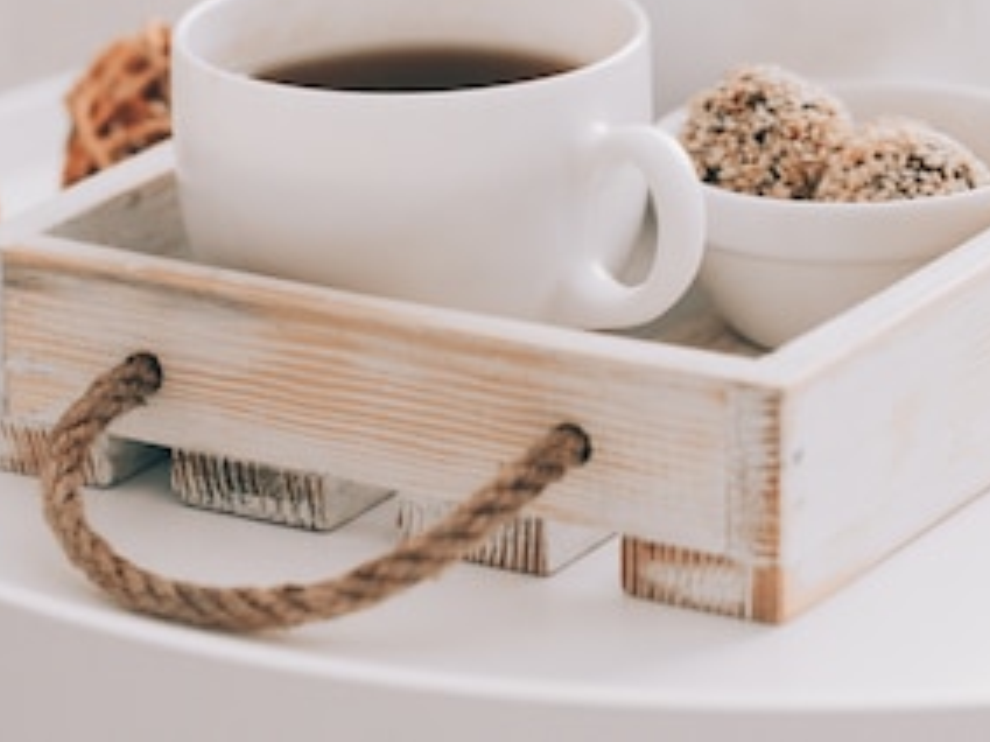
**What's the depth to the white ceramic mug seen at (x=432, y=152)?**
0.963 m

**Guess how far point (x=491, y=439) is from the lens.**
0.940 m

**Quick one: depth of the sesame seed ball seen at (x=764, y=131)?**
1.026 m

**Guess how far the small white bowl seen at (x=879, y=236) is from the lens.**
1.003 m

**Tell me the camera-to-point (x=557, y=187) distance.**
0.972 m

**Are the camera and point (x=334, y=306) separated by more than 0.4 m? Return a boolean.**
true

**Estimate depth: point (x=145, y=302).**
0.985 m

